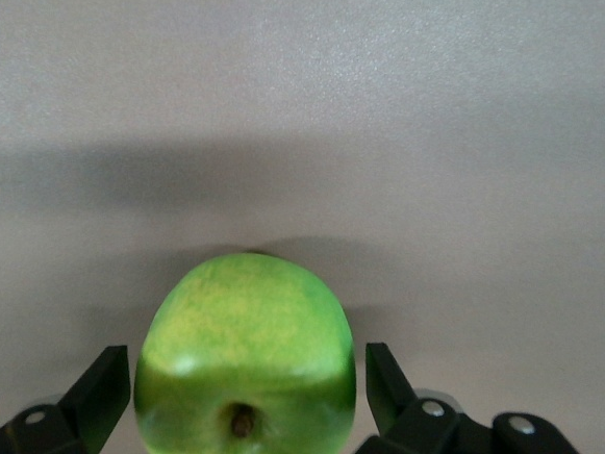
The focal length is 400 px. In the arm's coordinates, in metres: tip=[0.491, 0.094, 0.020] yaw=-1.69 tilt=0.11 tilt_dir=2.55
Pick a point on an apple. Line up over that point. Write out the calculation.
Apple: at (245, 371)
Where the gripper would land: (247, 352)
Gap right in the image ≈ 0.004 m
Gap up in the image ≈ 0.022 m (measured parallel to the ground, though from here the point appears below the landing spot)
Image right, in the arm's axes = (cos(yaw), sin(yaw)) = (cos(-1.69), sin(-1.69)) = (-0.119, -0.993)
Image up, in the arm's axes = (-sin(yaw), cos(yaw)) = (0.993, -0.119)
Move = gap right · image right + gap up · image up = 0.004 · (-0.119, -0.993) + 0.022 · (0.993, -0.119) = (0.021, -0.007) m
Goal = tip + move = (0.491, 0.094) + (0.021, -0.007) = (0.512, 0.087) m
Length of the move = √(0.021² + (-0.007)²) = 0.022 m
Lined up before moving (within 0.02 m)? 0.022 ≥ 0.02, so no
